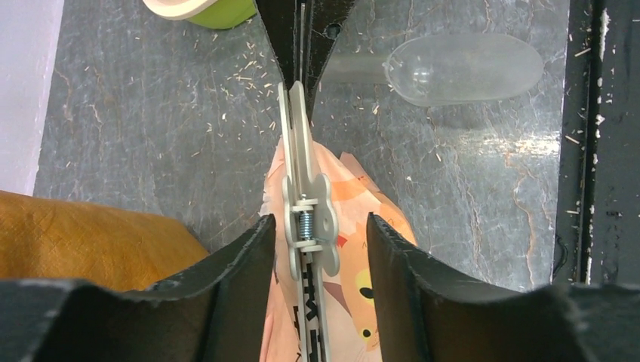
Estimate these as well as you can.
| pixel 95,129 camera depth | 479 millimeters. |
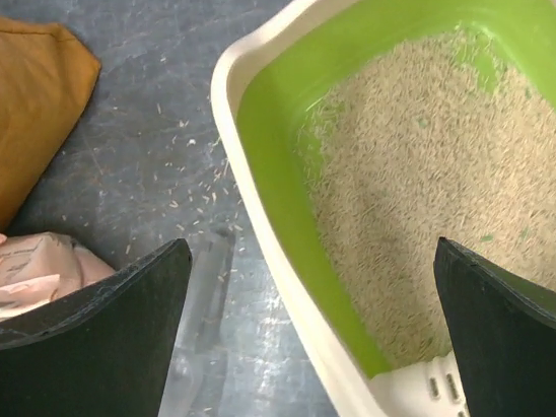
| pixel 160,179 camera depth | 499 millimeters. |
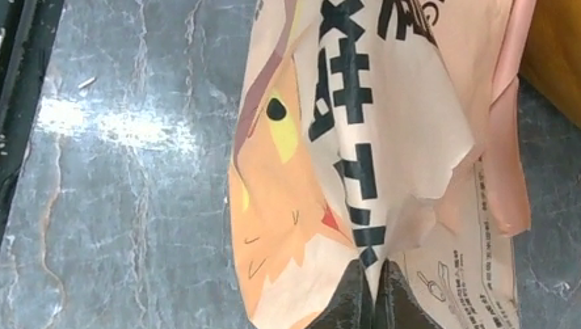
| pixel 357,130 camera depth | 115 millimeters. |
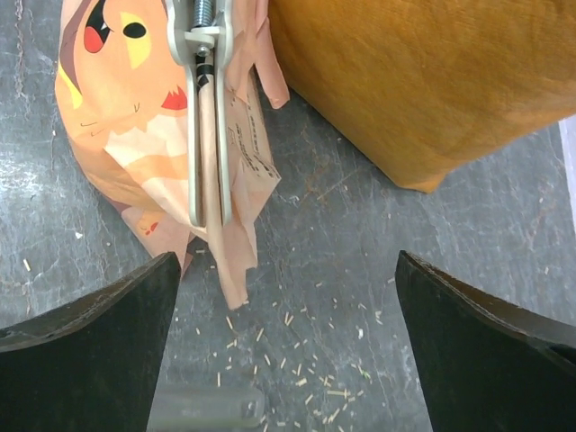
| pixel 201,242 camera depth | 291 millimeters. |
